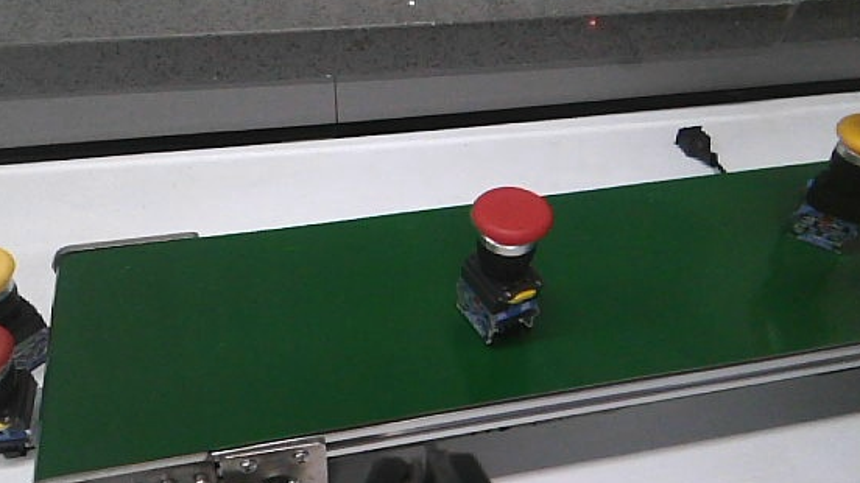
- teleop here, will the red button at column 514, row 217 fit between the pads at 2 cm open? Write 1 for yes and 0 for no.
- 0
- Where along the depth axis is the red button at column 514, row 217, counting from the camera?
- 35 cm
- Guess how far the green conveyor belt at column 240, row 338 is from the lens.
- 40 cm
